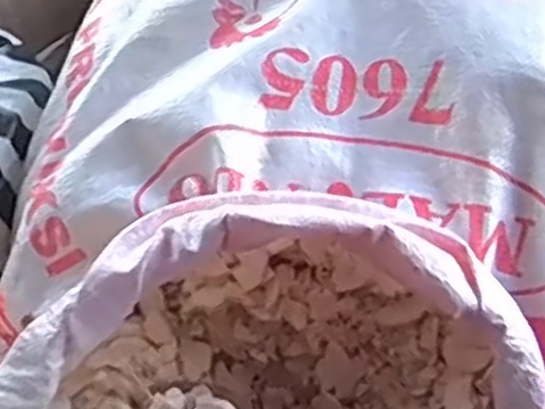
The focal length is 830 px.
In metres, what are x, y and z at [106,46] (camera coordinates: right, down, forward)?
(-0.125, -0.120, 0.642)

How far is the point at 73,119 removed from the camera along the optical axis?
0.620 m

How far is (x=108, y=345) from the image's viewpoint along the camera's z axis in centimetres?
64.6

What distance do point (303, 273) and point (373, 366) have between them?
0.084m

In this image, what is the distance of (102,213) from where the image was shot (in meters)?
0.584

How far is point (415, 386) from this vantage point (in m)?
0.562

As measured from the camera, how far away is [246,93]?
0.571 m

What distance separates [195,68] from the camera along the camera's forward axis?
59.6cm

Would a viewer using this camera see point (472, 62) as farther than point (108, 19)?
No

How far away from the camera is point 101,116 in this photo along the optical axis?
0.617m

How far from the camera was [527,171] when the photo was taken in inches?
20.14

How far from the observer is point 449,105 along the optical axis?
1.763 ft

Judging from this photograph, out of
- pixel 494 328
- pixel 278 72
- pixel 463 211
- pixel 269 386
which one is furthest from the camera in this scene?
pixel 269 386

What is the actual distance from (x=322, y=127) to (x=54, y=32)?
488mm

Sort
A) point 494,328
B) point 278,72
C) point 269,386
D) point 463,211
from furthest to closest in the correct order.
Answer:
point 269,386
point 278,72
point 463,211
point 494,328

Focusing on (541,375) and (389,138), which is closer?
(541,375)

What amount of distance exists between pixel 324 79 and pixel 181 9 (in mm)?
126

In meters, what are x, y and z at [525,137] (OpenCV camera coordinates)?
(0.161, -0.043, 0.513)

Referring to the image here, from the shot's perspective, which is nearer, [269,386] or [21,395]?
[21,395]

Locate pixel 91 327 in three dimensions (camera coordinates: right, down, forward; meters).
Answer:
(-0.109, 0.075, 0.523)

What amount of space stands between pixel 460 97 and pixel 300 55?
11.7cm

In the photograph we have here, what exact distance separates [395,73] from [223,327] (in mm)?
234

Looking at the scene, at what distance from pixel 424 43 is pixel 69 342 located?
300 millimetres
